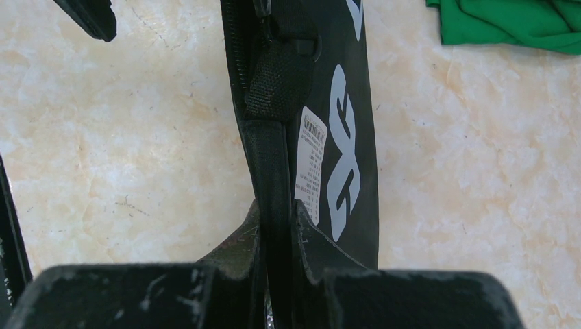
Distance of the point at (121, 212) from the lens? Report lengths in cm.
27.8 cm.

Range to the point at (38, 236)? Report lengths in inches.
10.5 in.

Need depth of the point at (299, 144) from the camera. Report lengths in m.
0.126 m.

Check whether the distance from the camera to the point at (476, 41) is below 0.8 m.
Yep.

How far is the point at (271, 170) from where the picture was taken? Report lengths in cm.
10.8 cm.

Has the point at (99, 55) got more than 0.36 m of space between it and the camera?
Nope.

